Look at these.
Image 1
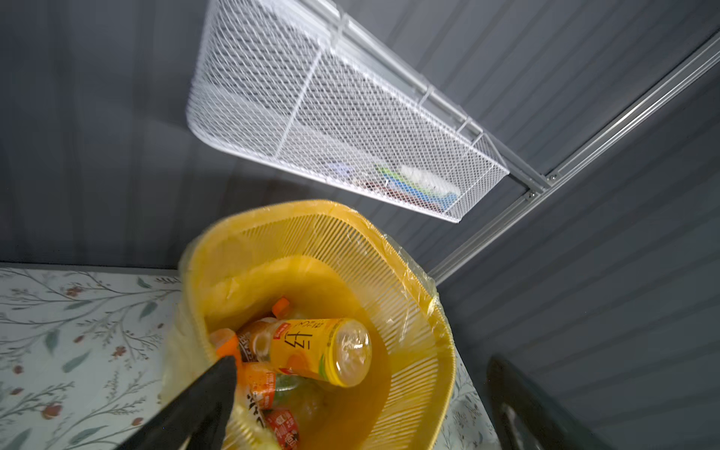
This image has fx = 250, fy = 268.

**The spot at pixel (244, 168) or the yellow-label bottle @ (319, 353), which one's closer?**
When the yellow-label bottle @ (319, 353) and the spot at pixel (244, 168) are compared by distance to the camera, the closer is the yellow-label bottle @ (319, 353).

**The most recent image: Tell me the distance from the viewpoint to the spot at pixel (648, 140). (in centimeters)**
Looking through the camera, the spot at pixel (648, 140) is about 54.4 centimeters away.

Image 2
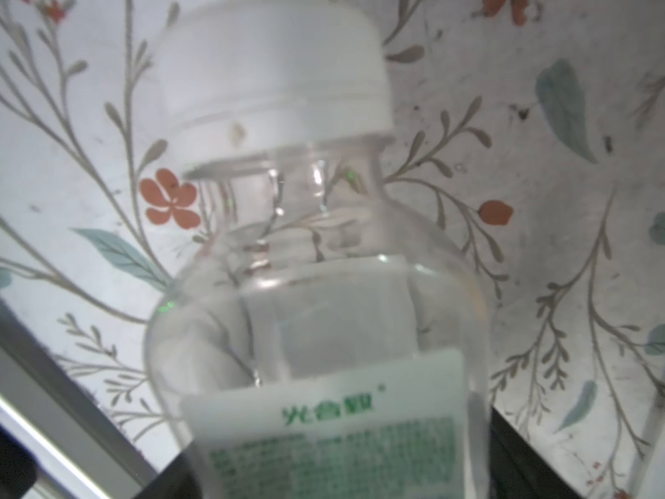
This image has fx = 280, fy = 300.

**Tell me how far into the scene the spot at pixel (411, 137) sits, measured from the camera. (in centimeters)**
The image puts the spot at pixel (411, 137) at a depth of 8.1 centimeters.

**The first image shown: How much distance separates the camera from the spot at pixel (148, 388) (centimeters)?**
The distance from the camera to the spot at pixel (148, 388) is 35.1 centimeters.

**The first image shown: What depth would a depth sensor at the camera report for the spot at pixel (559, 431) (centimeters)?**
The camera sees the spot at pixel (559, 431) at a depth of 6.2 centimeters.

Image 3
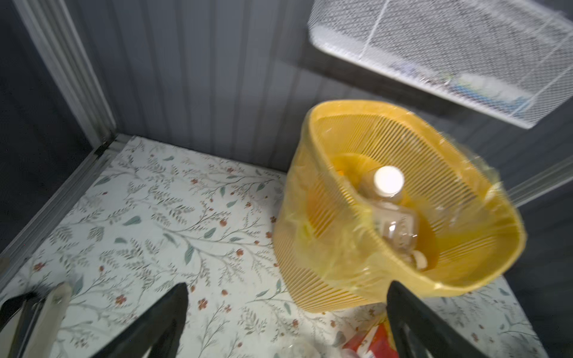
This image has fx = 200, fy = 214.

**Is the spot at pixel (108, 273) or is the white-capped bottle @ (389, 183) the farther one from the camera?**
Measured from the camera, the farther of the spot at pixel (108, 273) and the white-capped bottle @ (389, 183) is the spot at pixel (108, 273).

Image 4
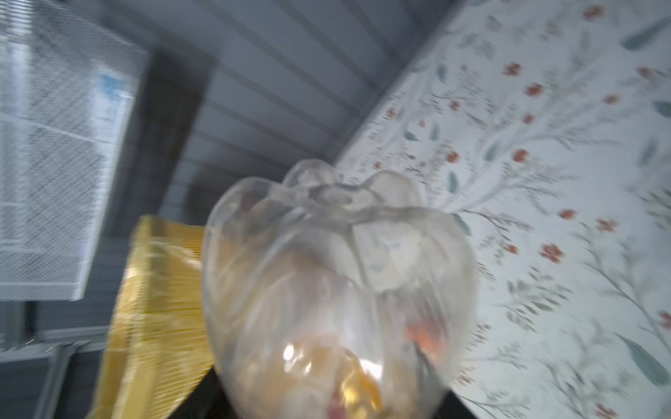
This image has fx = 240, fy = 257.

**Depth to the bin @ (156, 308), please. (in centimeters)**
Judging by eye, the bin @ (156, 308) is 21.4 centimeters from the camera.

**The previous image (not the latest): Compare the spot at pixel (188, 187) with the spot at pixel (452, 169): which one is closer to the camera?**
Depth-wise, of the spot at pixel (188, 187) and the spot at pixel (452, 169), the nearer is the spot at pixel (452, 169).

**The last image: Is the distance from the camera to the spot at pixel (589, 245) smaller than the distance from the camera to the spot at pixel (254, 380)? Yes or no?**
no

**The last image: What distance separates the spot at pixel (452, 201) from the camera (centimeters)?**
Seen from the camera, the spot at pixel (452, 201) lies at a depth of 31.9 centimeters.

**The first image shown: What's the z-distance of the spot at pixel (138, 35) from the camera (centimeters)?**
The spot at pixel (138, 35) lies at roughly 24.0 centimeters from the camera.

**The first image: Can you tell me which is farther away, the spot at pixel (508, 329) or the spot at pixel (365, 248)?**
Of the spot at pixel (508, 329) and the spot at pixel (365, 248), the one sitting further away is the spot at pixel (508, 329).

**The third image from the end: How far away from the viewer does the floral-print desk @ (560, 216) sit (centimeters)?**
The z-distance from the camera to the floral-print desk @ (560, 216) is 8.7 centimeters.

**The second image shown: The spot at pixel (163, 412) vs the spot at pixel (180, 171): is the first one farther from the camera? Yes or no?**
yes

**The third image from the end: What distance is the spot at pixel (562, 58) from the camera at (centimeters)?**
The distance from the camera to the spot at pixel (562, 58) is 7.4 centimeters.

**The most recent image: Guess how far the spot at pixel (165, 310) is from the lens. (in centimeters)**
The range from the camera to the spot at pixel (165, 310) is 21.7 centimeters.

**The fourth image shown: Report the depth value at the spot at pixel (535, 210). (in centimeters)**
From where the picture was taken, the spot at pixel (535, 210) is about 25.4 centimeters away.

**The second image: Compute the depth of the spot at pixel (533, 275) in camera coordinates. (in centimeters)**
Relative to the camera, the spot at pixel (533, 275) sits at a depth of 9.3 centimeters.

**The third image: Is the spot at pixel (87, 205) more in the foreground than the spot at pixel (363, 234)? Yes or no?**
no

